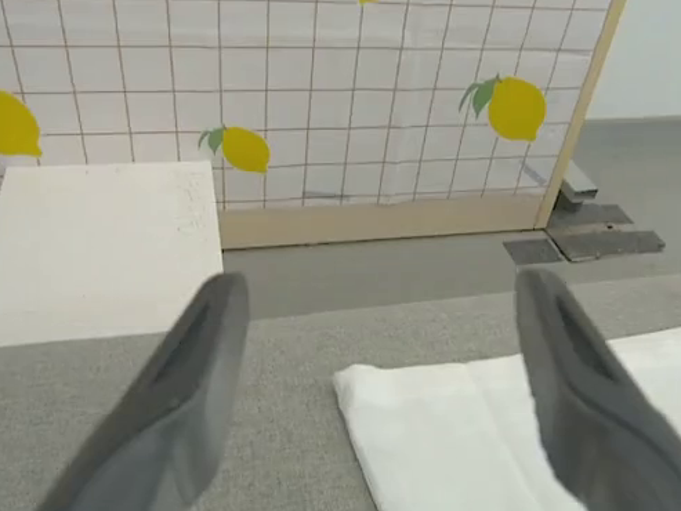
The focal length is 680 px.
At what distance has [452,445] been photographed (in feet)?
0.893

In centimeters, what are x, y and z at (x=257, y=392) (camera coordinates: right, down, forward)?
(-3.6, 5.9, 29.5)

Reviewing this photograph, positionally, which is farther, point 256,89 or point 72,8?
point 256,89

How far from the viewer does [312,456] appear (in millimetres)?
270

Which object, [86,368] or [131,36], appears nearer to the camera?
[86,368]

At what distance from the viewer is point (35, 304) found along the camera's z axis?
2.014 feet

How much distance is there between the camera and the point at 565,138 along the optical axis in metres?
0.890

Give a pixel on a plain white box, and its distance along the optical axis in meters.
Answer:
(94, 250), 0.673 meters

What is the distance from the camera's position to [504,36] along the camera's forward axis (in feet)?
2.540

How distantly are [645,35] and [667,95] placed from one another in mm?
136

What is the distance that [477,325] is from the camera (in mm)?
341

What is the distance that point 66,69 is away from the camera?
27.30 inches

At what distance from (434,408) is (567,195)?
0.754 metres

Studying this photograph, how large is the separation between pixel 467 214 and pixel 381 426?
0.696m

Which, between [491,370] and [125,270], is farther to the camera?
[125,270]

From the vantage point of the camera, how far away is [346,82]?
2.532 ft

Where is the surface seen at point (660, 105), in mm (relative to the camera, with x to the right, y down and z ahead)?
(533, -251, 1114)

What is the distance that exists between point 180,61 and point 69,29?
4.33 inches
